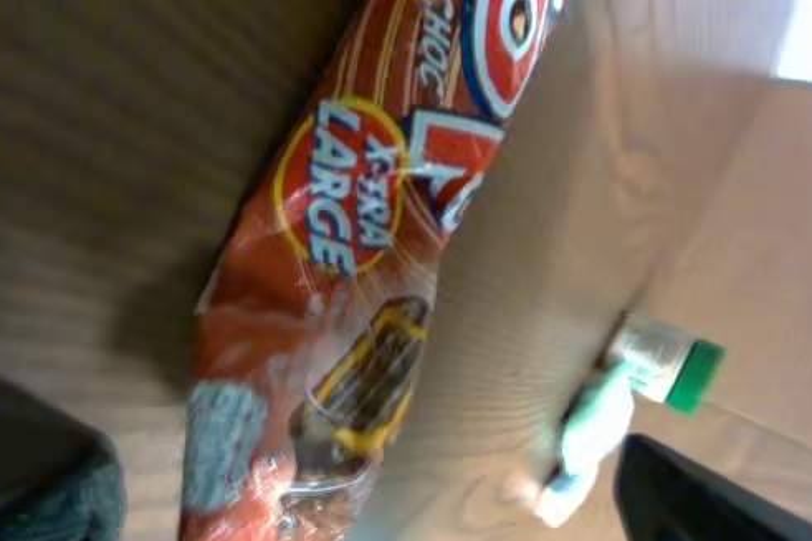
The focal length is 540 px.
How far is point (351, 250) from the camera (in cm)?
9.5
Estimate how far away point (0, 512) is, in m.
0.072
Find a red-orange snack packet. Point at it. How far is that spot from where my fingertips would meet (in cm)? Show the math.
Where the fingertips would meet: at (351, 491), depth ≈ 9.5 cm
Red-orange snack packet: at (318, 296), depth ≈ 9.4 cm
Ahead = object depth − fingertip depth = 9.4 − 9.5 = -0.1 cm
Right of the fingertips ≈ -0.6 cm
Down from the fingertips ≈ -3.4 cm
Straight-line distance = √(ahead² + right² + down²) = √((-0.1)² + (-0.6)² + (-3.4)²) = 3.5 cm
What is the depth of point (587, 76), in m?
0.197
